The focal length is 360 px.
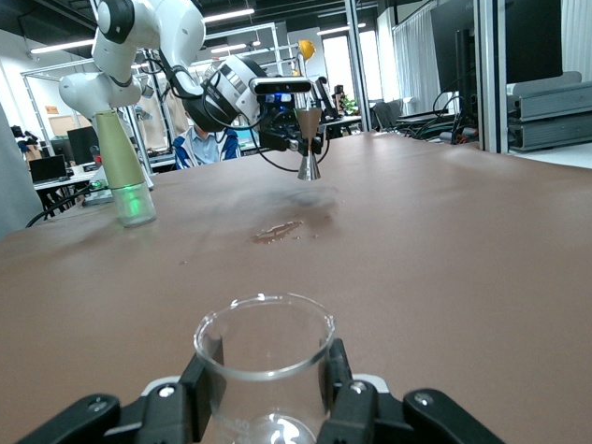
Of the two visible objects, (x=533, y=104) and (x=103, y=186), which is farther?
(x=103, y=186)

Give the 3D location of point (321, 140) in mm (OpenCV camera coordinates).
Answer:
(45, -144, 643)

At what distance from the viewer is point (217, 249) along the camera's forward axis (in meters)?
0.509

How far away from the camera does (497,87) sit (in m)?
0.698

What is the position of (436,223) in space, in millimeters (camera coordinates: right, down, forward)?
(173, 2, 446)

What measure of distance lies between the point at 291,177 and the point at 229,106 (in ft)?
1.056

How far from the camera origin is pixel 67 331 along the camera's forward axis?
0.350 meters

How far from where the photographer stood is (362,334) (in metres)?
0.261

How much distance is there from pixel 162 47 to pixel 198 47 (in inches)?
3.30

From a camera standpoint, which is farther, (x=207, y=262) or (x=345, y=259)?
(x=207, y=262)

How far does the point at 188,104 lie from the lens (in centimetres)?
72.5

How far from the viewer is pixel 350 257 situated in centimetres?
39.7

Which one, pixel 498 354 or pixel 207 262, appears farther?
pixel 207 262

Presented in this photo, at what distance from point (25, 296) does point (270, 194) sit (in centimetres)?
47.0

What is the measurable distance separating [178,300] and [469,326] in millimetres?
273

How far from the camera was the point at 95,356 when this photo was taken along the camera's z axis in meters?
0.298

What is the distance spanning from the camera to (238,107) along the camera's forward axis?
67.2cm
